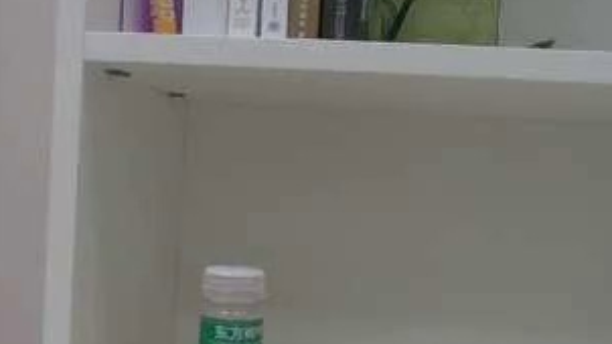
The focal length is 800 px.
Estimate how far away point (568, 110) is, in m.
0.57
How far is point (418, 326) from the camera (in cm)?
70.0
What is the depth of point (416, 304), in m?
0.70
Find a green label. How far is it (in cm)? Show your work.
Position in the image: (232, 342)
Edges: (199, 339), (260, 341)
Apparent span = √((260 - 199)² + (341 - 339)²) = 61 px
True span ≈ 3.8 cm
Depth = focal length × true span / apparent span = 800 × 3.8 / 61 = 49.8 cm
